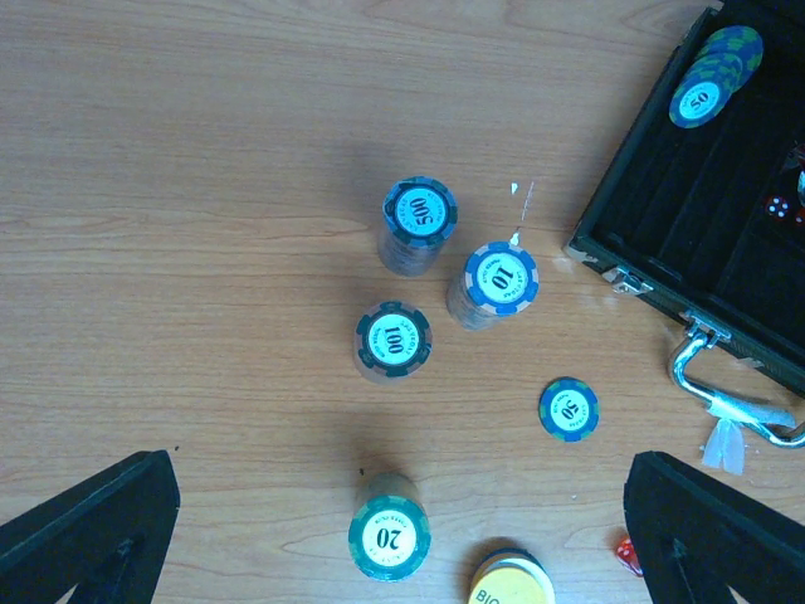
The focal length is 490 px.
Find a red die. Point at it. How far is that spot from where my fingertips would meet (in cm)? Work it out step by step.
Where the fingertips would meet: at (401, 481), depth ~ 9.5 cm
Red die: at (621, 550), depth ~ 30.6 cm
Ahead = object depth - fingertip depth = 30.6 - 9.5 = 21.1 cm
Right of the fingertips ~ 14.0 cm
Down from the fingertips ~ 12.0 cm
Total distance = sqrt(ahead**2 + right**2 + down**2) = sqrt(21.1**2 + 14.0**2 + 12.0**2) = 28.0 cm
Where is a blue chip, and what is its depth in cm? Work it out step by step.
Location: (569, 402)
Edges: (569, 378), (569, 441)
Size in pixels = 441 - 378 = 63 px
True size ~ 4.0 cm
Depth = focal length * true size / size in pixels = 490 * 4.0 / 63 = 31.1 cm
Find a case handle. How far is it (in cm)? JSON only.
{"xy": [702, 334], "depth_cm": 31.1}
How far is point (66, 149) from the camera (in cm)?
32.6
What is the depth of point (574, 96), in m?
0.361
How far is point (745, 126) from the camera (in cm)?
35.8
